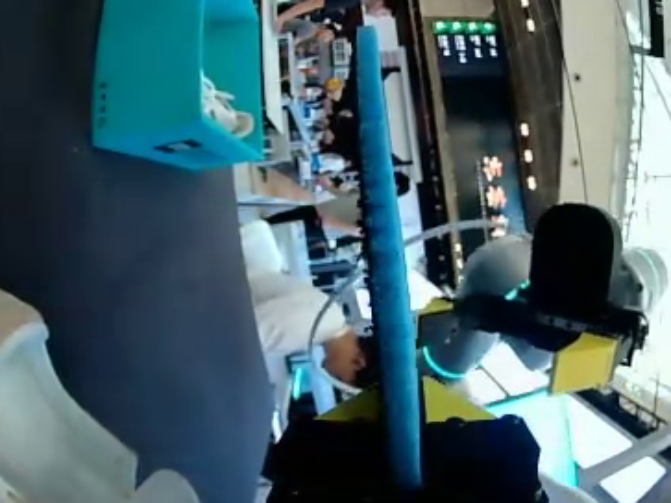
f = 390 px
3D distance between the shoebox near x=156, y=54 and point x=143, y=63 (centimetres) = 1.8
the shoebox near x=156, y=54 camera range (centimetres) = 34.4
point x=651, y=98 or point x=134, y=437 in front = point x=134, y=437
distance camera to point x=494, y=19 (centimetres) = 621.0
